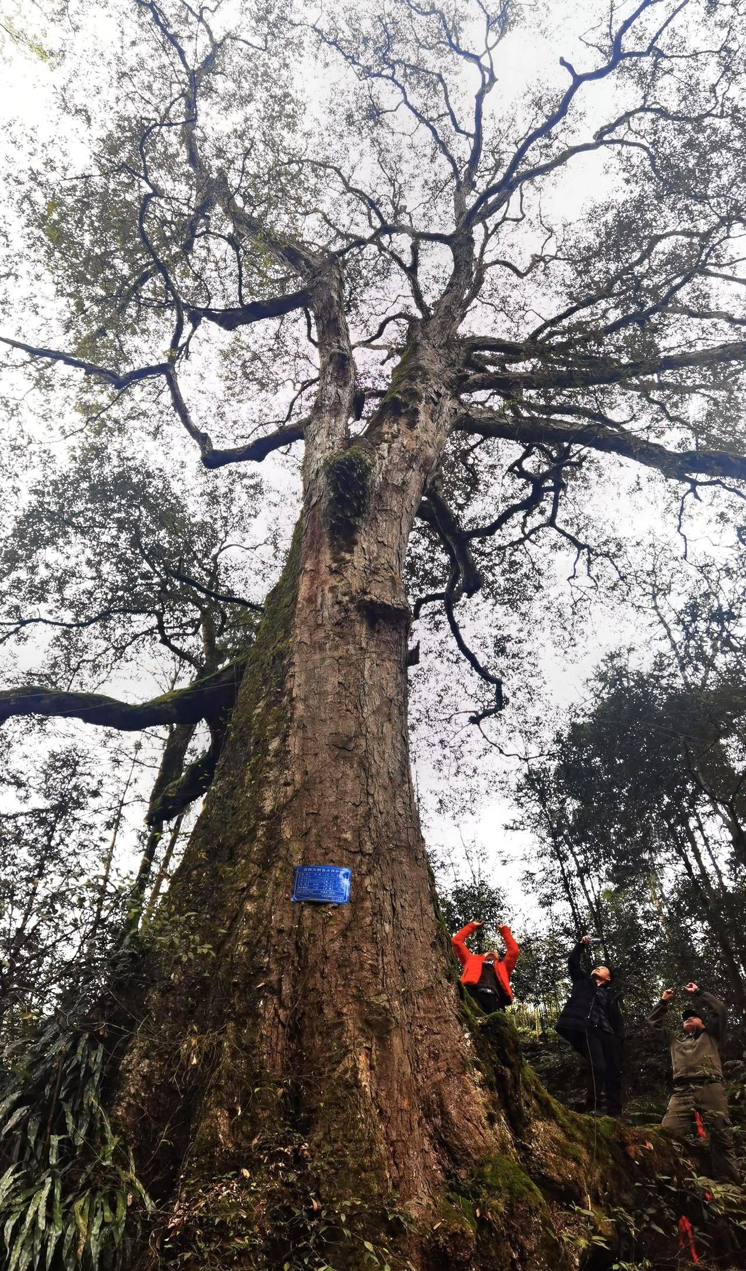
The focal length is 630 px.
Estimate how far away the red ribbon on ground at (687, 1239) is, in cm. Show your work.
Endpoints: (685, 1215), (694, 1263)
Physical size: about 22.5 cm
Size in the image = sqrt((694 - 685)^2 + (1263 - 1215)^2) = 49 px
Distance from the camera = focal length * physical size / size in the image = 630 * 22.5 / 49 = 289.3 cm
